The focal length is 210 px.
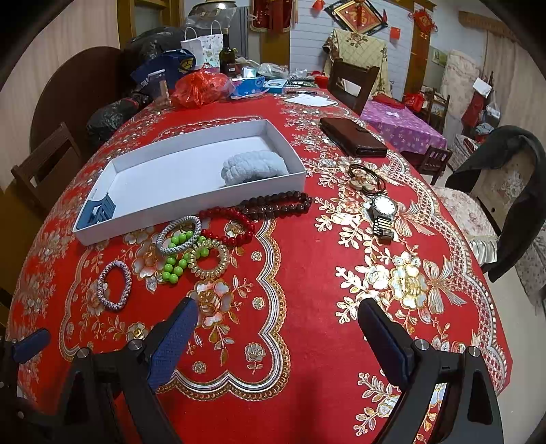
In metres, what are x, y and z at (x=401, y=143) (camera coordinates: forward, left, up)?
(1.537, -1.172, 0.923)

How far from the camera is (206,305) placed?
0.18m

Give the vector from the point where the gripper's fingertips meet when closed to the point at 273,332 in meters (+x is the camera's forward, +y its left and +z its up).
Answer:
(0.035, 0.002, -0.038)

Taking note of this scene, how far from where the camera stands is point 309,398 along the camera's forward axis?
129 millimetres

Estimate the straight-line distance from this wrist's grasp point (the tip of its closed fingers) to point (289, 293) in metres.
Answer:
0.06

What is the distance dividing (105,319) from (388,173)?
0.45 m

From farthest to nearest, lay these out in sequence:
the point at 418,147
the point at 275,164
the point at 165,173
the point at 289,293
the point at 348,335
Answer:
the point at 418,147 → the point at 165,173 → the point at 275,164 → the point at 289,293 → the point at 348,335

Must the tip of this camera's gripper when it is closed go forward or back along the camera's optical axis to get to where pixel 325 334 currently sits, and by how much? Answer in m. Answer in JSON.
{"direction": "forward", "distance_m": 0.033}

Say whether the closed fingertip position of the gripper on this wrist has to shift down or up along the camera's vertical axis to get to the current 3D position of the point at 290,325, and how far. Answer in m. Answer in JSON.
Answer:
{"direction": "down", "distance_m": 0.033}

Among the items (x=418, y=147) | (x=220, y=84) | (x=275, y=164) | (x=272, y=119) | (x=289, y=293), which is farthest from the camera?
(x=418, y=147)

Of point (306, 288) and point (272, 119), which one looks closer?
point (306, 288)

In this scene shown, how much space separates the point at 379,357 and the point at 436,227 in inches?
9.92

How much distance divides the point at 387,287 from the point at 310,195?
5.87 inches

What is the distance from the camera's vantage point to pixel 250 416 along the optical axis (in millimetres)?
120

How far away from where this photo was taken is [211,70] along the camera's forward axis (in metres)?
0.71

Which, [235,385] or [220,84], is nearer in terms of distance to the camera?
[235,385]

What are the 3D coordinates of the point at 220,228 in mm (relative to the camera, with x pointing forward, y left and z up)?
(235, 62, 16)

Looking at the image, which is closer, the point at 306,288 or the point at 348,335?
the point at 348,335

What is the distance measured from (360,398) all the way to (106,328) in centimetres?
25.0

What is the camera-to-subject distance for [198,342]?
0.515 ft

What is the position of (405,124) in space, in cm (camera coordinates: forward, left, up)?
(147.8, -124.1, 112.1)

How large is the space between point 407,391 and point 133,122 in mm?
967

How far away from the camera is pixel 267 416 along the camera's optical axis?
0.12 m

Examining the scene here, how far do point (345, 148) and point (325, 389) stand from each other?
0.38m

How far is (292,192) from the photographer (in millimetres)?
261

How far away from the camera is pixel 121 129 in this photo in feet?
1.82

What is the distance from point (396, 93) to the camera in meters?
2.16
